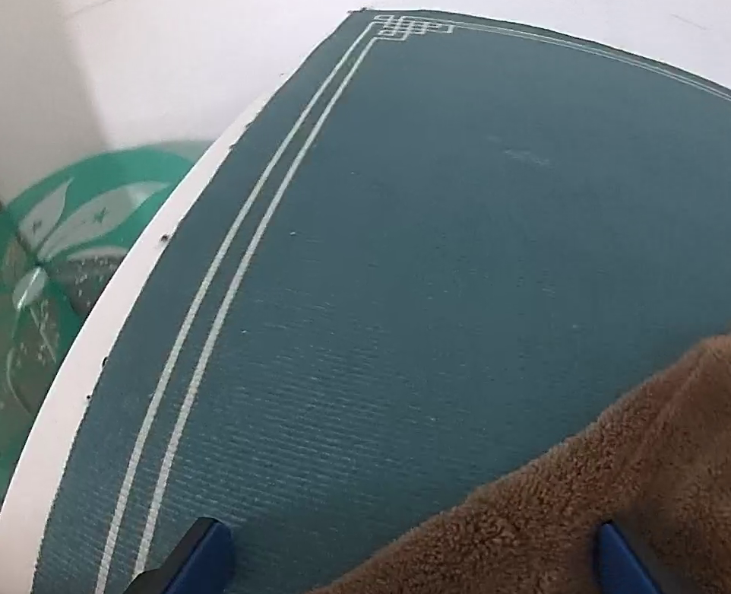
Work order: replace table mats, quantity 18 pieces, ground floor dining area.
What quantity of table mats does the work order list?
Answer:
The work order lists 18 pieces.
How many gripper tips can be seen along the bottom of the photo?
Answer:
Two gripper tips can be seen.
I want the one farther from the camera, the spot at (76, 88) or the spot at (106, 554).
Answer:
the spot at (76, 88)
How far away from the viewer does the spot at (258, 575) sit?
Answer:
100 mm
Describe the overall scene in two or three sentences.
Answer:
A dark teal mat with a pale line border lies on a white surface with a curved edge, and a fuzzy brown cloth covers its lower right part. The blue and black tips of a gripper show at the bottom of the view. To the left, beyond the white edge, is a green item with a pale petal or leaf design.
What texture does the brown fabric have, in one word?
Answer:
Fuzzy
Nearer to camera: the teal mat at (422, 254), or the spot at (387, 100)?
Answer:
the teal mat at (422, 254)
